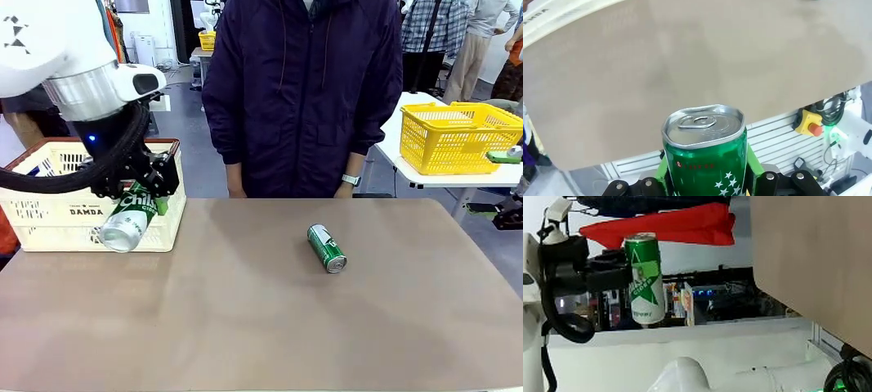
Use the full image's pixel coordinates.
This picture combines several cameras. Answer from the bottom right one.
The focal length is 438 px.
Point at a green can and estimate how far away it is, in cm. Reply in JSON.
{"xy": [644, 280], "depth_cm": 62.8}
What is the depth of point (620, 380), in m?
2.069
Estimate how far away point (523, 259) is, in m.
0.605
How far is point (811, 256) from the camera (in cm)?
74.9
